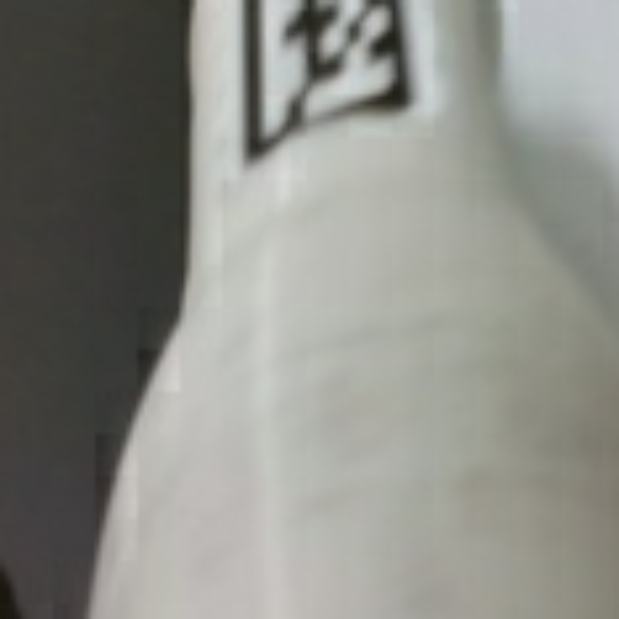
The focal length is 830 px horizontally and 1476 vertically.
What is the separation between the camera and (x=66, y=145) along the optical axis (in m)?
0.149

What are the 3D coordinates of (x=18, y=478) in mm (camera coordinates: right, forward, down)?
(-45, 133, 15)

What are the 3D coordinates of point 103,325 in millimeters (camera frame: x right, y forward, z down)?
(-33, 138, 1)

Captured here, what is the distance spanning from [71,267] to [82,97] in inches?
0.78

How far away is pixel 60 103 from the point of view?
15.2 centimetres

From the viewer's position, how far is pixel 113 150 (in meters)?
0.147

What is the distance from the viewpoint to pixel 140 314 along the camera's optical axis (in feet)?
0.449

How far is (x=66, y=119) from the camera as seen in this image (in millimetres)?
151

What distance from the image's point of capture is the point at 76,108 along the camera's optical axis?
151 millimetres

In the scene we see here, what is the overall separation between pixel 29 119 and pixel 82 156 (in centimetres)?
1.2

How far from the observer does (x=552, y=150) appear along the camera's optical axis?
0.422ft

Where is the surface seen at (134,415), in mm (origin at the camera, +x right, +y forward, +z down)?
(-27, 132, 9)

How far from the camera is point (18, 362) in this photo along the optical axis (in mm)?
139

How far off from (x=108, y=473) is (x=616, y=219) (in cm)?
8.0

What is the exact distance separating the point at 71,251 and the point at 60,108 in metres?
0.018

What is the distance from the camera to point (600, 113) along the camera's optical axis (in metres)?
0.129

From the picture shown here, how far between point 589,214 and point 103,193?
81mm
